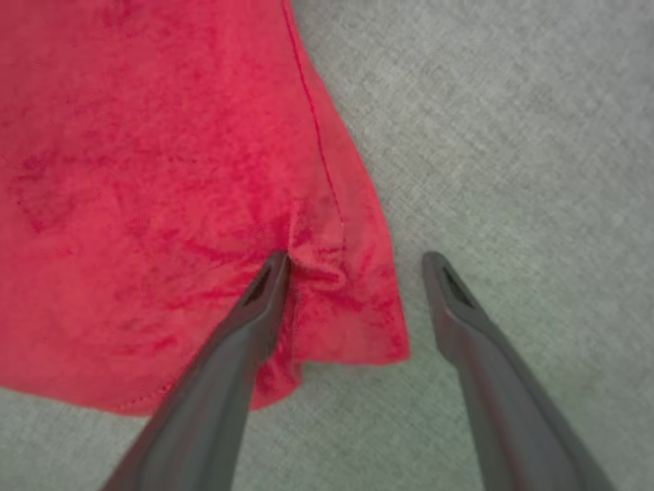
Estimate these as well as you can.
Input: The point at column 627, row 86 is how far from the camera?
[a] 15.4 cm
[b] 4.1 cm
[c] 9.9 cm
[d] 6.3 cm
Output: c
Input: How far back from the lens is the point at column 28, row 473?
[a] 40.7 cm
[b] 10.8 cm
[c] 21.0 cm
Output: b
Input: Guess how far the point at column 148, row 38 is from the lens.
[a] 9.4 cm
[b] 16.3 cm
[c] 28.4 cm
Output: a
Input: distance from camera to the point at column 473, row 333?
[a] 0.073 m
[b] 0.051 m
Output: a
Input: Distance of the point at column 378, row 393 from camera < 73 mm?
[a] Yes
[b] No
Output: b
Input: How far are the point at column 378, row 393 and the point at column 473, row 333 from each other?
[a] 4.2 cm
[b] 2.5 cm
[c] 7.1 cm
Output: a
